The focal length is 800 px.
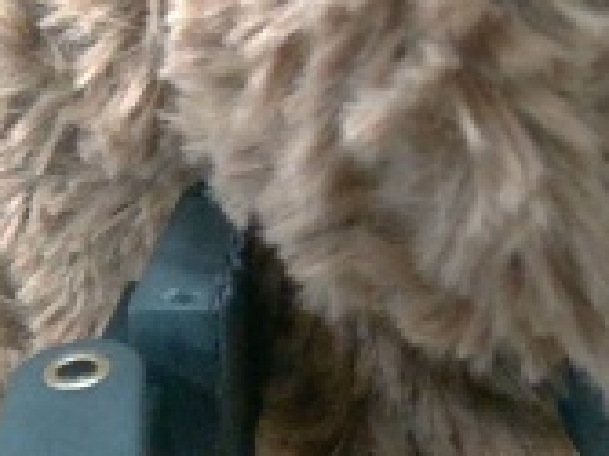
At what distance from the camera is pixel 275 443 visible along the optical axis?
9.5 centimetres

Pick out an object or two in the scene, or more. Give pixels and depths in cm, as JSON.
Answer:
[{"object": "brown teddy bear", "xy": [435, 213], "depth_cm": 7.3}]

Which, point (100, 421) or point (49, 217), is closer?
point (100, 421)

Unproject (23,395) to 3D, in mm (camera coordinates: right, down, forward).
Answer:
(-25, 15, 72)

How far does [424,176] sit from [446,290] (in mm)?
11

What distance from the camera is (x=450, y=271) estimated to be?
0.073 meters

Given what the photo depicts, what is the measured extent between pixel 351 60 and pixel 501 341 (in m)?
0.030

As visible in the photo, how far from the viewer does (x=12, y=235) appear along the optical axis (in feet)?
0.384

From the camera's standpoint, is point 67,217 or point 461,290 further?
point 67,217

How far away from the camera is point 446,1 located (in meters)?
0.067

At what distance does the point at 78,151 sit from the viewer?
4.40 inches

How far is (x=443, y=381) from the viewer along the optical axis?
3.41 inches

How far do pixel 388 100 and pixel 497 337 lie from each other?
24 millimetres

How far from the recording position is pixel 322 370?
0.092m

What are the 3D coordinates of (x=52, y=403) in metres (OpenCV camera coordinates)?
(-0.022, 0.015, 0.071)

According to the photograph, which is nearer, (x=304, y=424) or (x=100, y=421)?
(x=100, y=421)

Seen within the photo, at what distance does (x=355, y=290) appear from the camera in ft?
0.256
